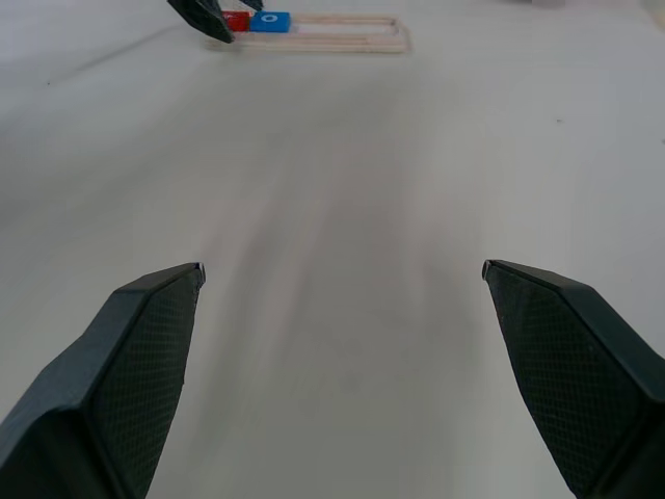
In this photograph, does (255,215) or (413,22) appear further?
(413,22)

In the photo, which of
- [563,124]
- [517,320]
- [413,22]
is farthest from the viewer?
[413,22]

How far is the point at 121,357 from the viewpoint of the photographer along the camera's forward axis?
2.39 inches

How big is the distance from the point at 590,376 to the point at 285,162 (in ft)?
0.661

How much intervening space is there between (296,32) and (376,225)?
0.237 metres

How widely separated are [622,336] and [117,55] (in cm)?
38.8

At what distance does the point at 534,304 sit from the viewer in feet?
0.262

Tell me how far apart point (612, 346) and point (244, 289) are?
0.476 ft

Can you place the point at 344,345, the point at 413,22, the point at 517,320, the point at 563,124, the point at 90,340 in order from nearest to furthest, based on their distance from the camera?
1. the point at 90,340
2. the point at 517,320
3. the point at 344,345
4. the point at 563,124
5. the point at 413,22

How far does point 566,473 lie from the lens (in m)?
0.070

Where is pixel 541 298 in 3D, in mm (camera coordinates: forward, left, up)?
(77, -41, -9)

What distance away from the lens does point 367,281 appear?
180 mm

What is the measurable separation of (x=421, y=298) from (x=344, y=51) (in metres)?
0.244

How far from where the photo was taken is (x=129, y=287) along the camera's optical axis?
0.250 feet

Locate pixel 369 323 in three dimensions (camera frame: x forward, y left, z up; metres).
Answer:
(0.166, -0.017, -0.030)

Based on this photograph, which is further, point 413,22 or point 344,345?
point 413,22

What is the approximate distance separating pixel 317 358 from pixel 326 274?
0.040 m

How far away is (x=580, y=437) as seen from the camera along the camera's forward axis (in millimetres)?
66

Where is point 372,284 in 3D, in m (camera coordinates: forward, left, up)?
(0.179, -0.020, -0.015)

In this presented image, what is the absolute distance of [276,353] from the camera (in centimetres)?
16.1

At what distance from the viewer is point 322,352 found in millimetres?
159

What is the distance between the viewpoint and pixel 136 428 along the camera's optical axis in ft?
0.212

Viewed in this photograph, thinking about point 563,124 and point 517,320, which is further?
point 563,124
